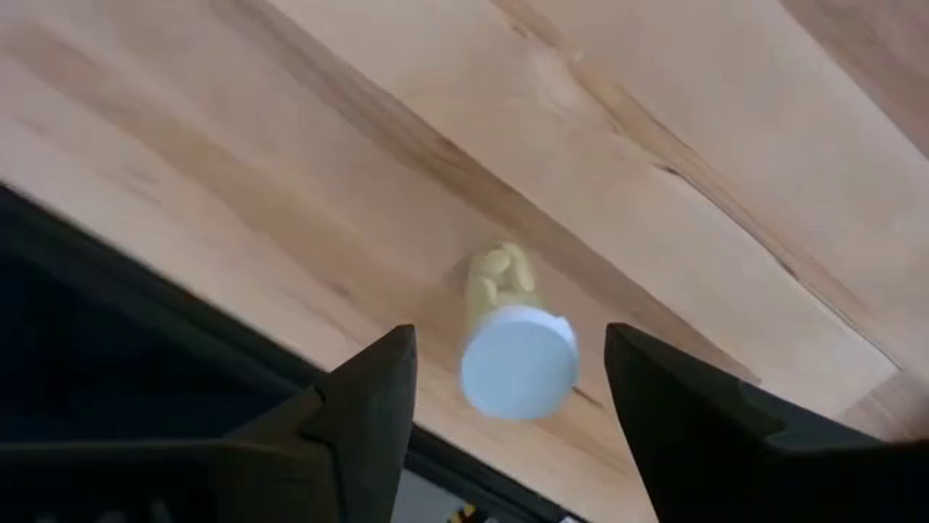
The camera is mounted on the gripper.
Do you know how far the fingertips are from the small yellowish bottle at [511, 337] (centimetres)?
1.0 cm
